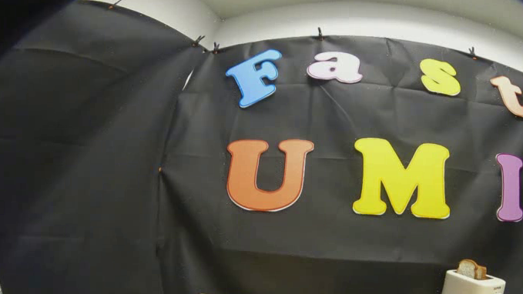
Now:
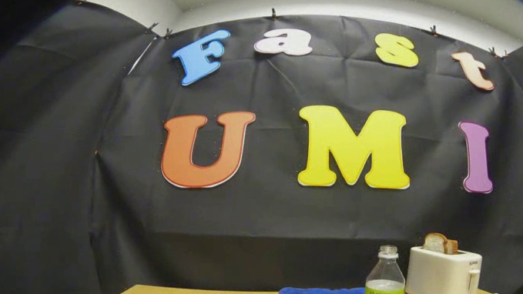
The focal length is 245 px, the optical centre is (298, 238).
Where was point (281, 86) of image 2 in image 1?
[336, 115]
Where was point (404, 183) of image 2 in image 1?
[445, 213]
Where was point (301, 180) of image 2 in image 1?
[355, 208]
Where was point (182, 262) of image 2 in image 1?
[246, 275]
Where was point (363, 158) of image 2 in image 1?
[410, 190]
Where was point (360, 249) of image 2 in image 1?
[403, 271]
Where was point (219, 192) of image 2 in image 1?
[282, 216]
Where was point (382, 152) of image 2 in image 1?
[427, 185]
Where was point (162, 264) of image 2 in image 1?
[227, 277]
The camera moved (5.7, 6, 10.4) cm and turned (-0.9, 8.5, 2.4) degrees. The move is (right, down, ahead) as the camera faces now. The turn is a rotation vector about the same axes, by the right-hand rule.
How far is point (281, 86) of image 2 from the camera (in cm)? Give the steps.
In image 1: (336, 115)
Lens distortion: too large to triangulate
Estimated depth ≈ 66.8 cm
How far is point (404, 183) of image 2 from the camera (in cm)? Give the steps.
In image 1: (445, 213)
Lens distortion: too large to triangulate
Estimated depth ≈ 66.1 cm
